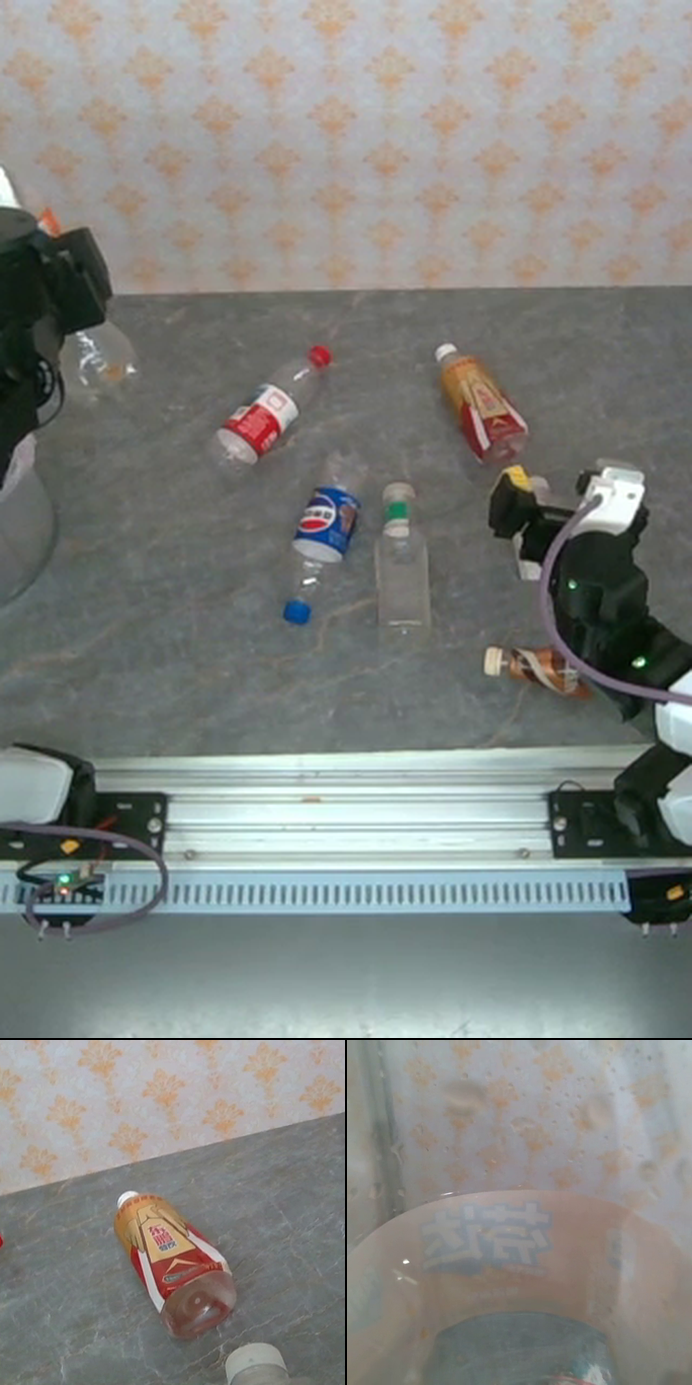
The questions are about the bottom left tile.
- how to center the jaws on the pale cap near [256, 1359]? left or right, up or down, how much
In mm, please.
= right by 47 and down by 135
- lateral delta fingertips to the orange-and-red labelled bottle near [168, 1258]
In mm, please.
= left by 12
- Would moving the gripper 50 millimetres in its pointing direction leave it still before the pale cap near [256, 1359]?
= yes
